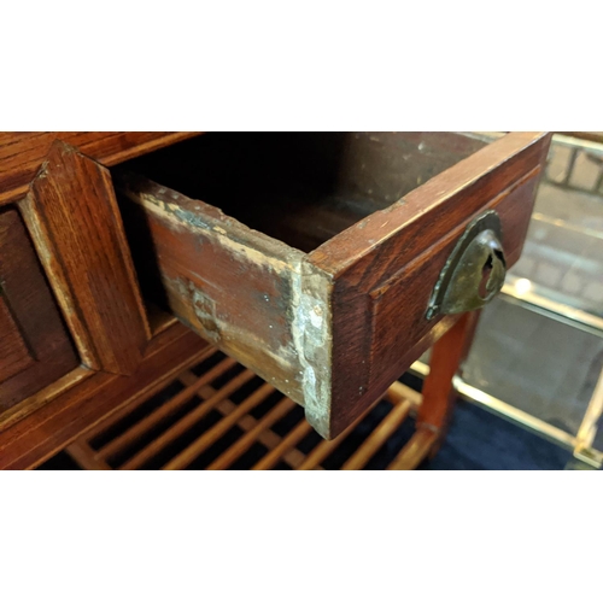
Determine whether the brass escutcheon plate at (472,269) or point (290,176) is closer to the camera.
brass escutcheon plate at (472,269)

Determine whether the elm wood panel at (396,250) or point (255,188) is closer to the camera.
elm wood panel at (396,250)

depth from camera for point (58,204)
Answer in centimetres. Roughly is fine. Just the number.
59

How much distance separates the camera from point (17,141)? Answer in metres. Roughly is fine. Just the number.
0.55

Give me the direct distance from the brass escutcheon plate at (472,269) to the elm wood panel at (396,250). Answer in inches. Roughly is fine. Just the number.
4

